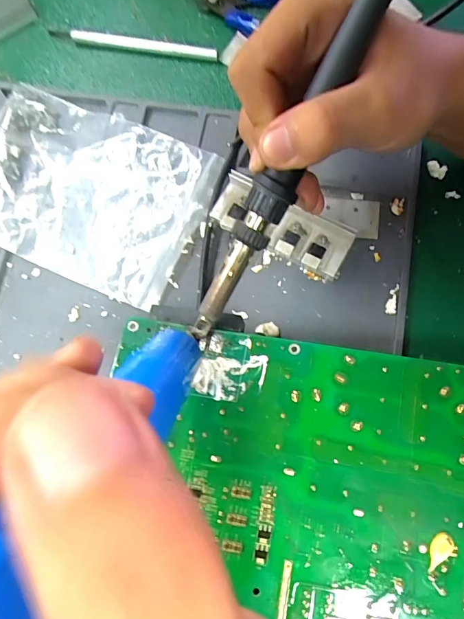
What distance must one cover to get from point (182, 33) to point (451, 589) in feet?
1.367

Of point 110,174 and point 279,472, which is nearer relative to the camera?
point 279,472

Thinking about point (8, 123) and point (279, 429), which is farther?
point (8, 123)

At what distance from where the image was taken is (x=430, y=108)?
182 mm

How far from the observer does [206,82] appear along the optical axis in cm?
32.5

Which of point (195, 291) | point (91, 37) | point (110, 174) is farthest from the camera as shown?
point (91, 37)

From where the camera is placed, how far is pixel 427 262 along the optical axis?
0.255 m

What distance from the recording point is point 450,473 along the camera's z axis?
176 mm

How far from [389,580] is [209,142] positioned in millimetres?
289

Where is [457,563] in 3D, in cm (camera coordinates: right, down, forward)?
(10.8, 12.2, 16.2)

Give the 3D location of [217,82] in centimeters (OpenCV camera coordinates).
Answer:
(-0.8, -16.6, 32.2)

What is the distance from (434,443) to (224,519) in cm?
11.2

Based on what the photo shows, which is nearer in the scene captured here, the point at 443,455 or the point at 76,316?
the point at 443,455

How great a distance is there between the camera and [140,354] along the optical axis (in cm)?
22.2

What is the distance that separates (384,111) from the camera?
174 millimetres

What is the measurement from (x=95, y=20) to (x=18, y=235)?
19.6cm

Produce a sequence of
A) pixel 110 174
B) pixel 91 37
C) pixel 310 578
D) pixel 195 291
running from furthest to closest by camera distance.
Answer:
pixel 91 37 → pixel 110 174 → pixel 195 291 → pixel 310 578

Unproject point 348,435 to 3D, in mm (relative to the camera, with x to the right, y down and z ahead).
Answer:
(61, 66, 190)

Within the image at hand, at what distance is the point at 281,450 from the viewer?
192mm

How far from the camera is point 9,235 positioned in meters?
0.288

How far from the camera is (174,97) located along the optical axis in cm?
32.4

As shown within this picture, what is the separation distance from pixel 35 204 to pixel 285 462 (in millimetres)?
242

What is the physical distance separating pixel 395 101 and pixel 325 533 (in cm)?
19.9
